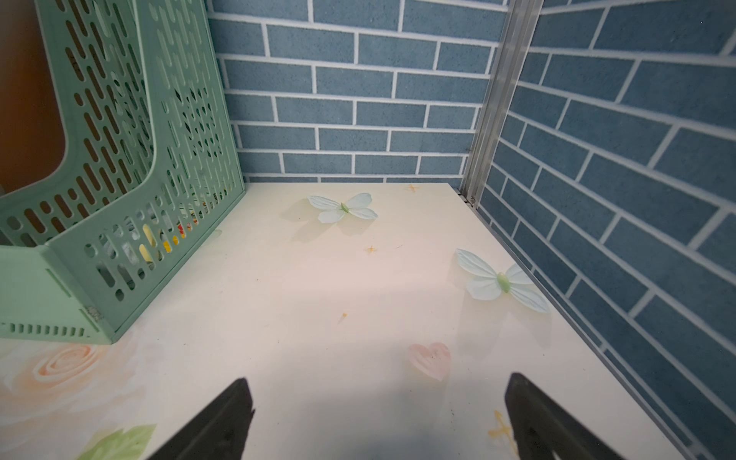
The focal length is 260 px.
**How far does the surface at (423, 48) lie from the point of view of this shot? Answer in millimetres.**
The camera is 394 millimetres from the surface at (423, 48).

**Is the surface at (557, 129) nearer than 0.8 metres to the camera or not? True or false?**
true

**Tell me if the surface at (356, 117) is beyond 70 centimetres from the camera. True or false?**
false

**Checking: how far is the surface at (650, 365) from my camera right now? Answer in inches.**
9.8 inches from the camera.

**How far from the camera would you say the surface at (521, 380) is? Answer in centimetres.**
Maybe 8.7 centimetres.

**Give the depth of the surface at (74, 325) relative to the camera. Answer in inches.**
Around 7.7 inches.

